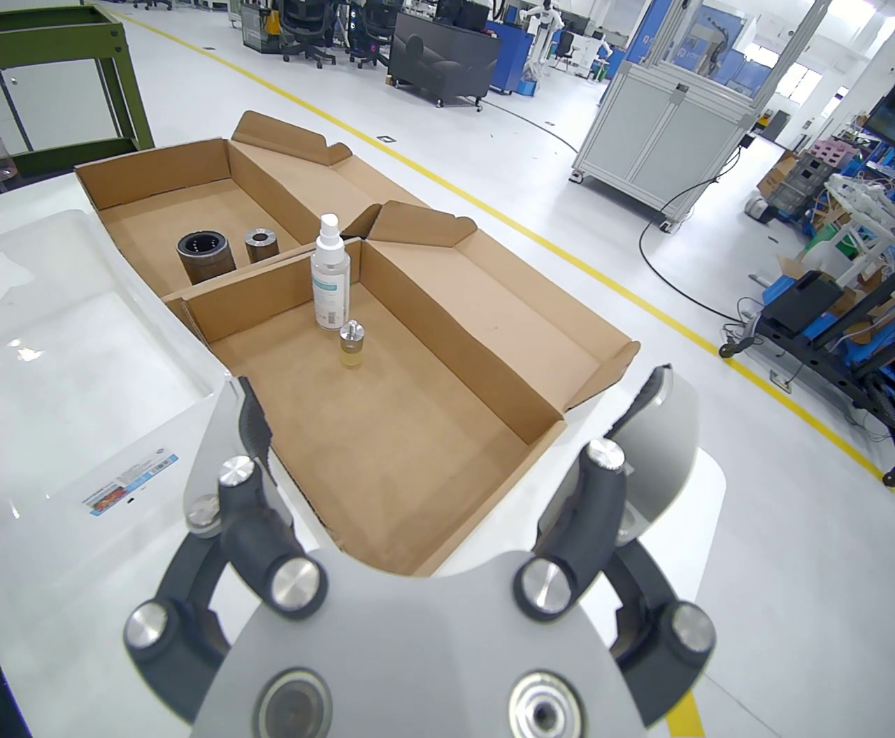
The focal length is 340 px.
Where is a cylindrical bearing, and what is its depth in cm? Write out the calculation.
Position in the image: (203, 252)
Opposite edges: (181, 262), (229, 245)
Span in pixels = √((229 − 181)² + (262 − 245)²) = 51 px
Actual span ≈ 5.3 cm
Distance = focal length × actual span / span in pixels = 340 × 5.3 / 51 = 35.3 cm
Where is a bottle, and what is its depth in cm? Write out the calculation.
Position in the image: (331, 265)
Opposite edges: (311, 272), (349, 272)
Span in pixels = 349 − 311 = 38 px
Actual span ≈ 4.0 cm
Distance = focal length × actual span / span in pixels = 340 × 4.0 / 38 = 35.8 cm
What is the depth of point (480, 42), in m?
3.039
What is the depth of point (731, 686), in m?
0.729
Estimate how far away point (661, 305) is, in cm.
174.5
